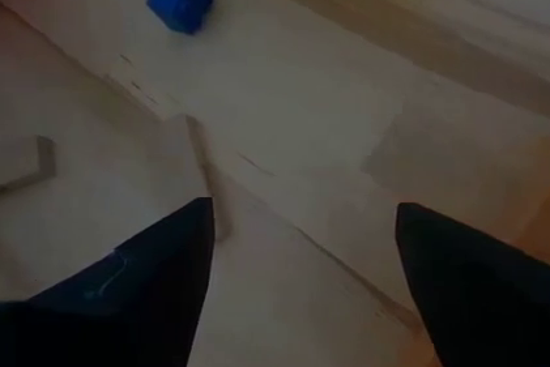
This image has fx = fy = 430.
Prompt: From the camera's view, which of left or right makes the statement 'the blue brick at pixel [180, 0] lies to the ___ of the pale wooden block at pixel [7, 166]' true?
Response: Right.

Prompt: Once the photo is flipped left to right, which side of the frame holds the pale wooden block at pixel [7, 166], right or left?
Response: Right.

